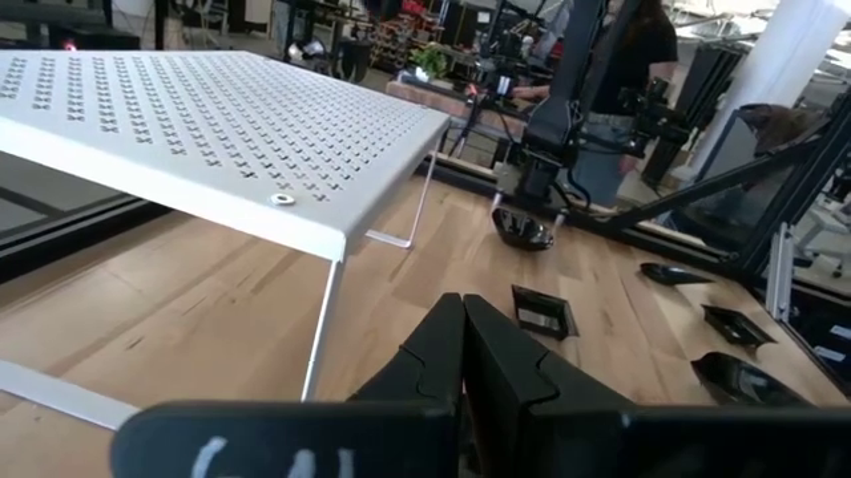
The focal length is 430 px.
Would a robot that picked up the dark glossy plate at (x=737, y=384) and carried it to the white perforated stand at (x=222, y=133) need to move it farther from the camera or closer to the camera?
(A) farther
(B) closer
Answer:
(B)
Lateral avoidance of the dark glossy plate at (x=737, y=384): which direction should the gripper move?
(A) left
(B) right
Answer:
(A)
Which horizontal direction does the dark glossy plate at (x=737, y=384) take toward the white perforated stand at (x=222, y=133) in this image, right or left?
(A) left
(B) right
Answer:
(A)
